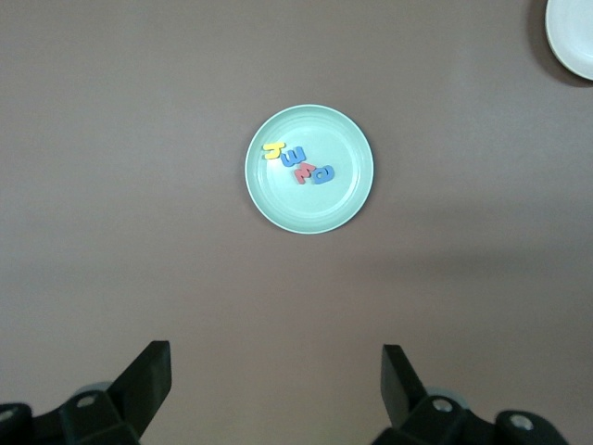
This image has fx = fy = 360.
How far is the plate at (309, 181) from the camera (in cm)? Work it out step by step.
Real size ≈ 19.9 cm
Opposite edges: (309, 105), (309, 234)
Apparent size = 234 - 105 = 129 px
Distance from the camera = focal length · real size / apparent size = 360 · 19.9 / 129 = 55.5 cm
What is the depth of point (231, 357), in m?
0.638
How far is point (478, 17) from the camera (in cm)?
53.8
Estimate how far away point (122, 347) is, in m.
0.646
